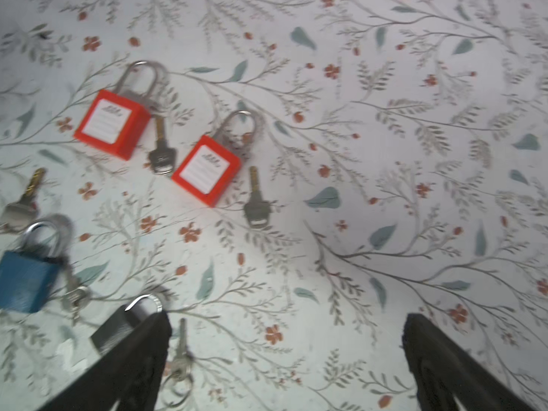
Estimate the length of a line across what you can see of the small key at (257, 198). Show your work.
Actual size ≈ 5.0 cm
Edges: (257, 169), (257, 228)
Size in the image = 228 - 169 = 59 px
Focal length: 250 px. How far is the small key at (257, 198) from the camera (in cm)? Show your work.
Depth = focal length · actual size / size in the image = 250 · 5.0 / 59 = 21.2 cm
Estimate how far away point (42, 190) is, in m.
0.21
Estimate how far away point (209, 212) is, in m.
0.22
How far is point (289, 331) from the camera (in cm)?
20.7
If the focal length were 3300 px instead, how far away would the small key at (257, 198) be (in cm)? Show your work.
Depth = focal length · actual size / size in the image = 3300 · 5.0 / 59 = 279.7 cm
